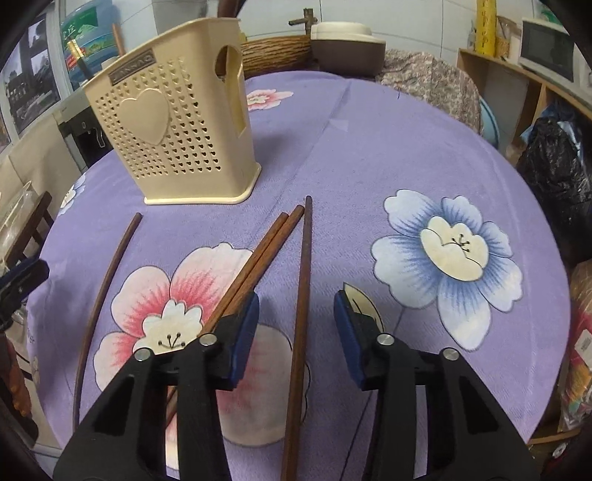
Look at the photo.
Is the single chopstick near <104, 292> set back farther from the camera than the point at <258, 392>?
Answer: Yes
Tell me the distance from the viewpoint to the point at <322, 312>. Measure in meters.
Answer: 0.130 m
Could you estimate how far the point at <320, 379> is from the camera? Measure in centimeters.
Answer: 10.5 cm
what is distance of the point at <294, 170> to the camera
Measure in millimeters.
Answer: 220 mm
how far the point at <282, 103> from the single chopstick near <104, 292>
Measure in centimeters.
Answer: 39.6 cm
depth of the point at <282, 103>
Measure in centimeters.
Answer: 36.3 cm
